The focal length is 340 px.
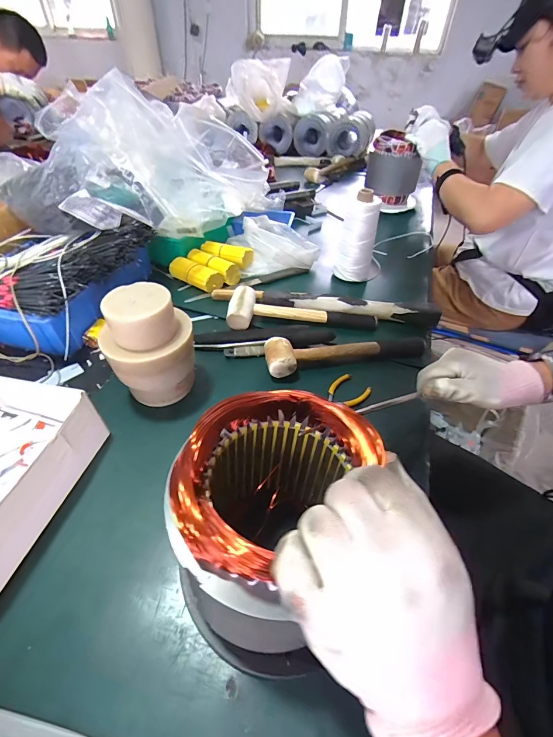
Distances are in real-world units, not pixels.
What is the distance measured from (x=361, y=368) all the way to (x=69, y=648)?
1.528 ft

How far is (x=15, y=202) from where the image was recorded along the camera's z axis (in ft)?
1.984

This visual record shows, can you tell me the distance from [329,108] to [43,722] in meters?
2.369

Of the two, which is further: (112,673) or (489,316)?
(489,316)

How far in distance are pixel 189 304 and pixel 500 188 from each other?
0.776 m

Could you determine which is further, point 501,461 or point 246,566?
point 501,461

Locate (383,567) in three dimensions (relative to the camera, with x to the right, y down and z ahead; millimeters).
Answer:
(51, 94, 158)

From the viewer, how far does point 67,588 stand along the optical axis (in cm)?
31.8

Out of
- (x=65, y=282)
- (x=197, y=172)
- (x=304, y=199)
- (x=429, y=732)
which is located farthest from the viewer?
(x=304, y=199)

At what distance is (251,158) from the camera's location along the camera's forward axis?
0.820 metres

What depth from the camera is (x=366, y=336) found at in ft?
1.989

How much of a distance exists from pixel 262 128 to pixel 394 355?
1611mm

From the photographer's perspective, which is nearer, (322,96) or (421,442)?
(421,442)

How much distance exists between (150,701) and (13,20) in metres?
2.291

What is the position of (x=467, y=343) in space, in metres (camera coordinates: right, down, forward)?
(0.659, -0.088, 1.156)

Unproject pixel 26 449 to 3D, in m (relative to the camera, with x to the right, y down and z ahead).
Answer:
(-0.294, 0.096, 0.394)

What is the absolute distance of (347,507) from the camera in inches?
6.60

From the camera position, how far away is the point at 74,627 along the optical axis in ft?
0.973

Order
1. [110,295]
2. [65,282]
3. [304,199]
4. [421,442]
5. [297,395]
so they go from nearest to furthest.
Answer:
[297,395] < [110,295] < [421,442] < [65,282] < [304,199]

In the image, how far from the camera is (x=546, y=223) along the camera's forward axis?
0.881m

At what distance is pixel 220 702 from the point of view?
0.264 metres

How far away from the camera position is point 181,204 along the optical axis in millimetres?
684

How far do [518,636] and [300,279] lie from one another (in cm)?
66.6
